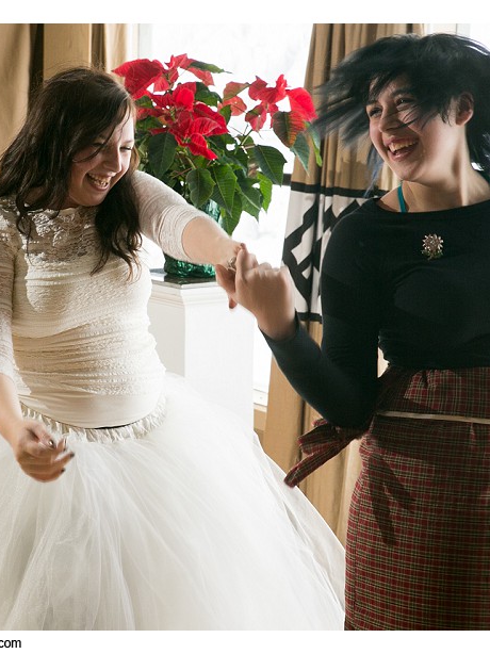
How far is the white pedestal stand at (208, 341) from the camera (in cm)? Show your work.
Endpoints: (153, 271), (251, 429)
True span ≈ 43.9 cm
Apparent span = √((251 − 153)² + (429 − 271)²) = 186 px
Focal length ≈ 930 px
Distance from the camera = focal length × true span / apparent span = 930 × 43.9 / 186 = 219.5 cm
